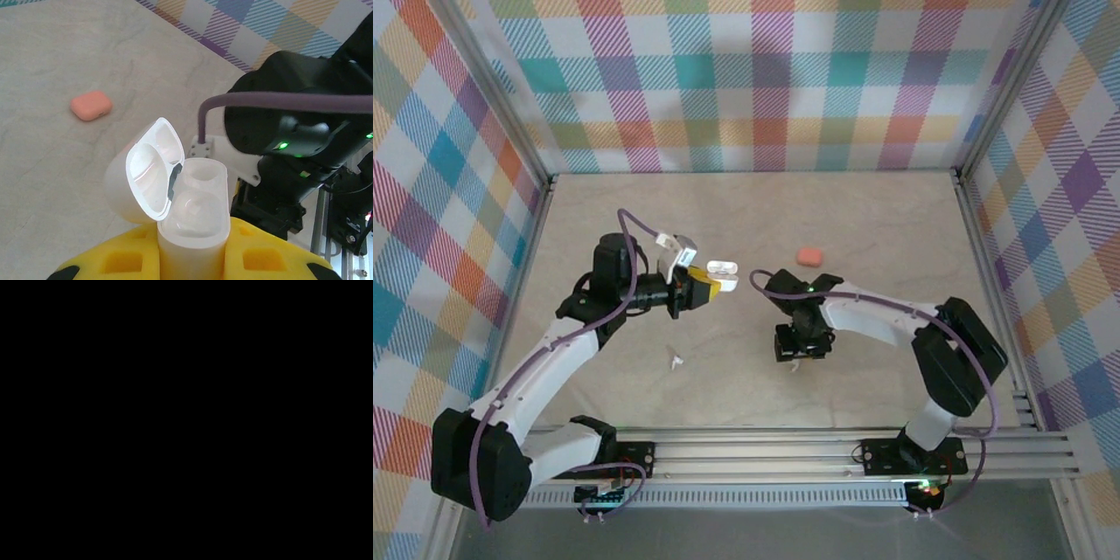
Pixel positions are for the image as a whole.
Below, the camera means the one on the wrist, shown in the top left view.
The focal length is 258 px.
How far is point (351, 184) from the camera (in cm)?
47.6
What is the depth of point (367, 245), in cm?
44.5
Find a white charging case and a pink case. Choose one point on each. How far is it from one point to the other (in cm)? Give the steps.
White charging case: at (194, 226), depth ≈ 7.3 cm
Pink case: at (90, 105), depth ≈ 39.1 cm
Difference in the image plane ≈ 17.1 cm
Depth difference = 39.1 - 7.3 = 31.8 cm
Total distance = √(difference in the image plane² + depth difference²) = √(17.1² + 31.8²) = 36.1 cm
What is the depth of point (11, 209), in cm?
28.0
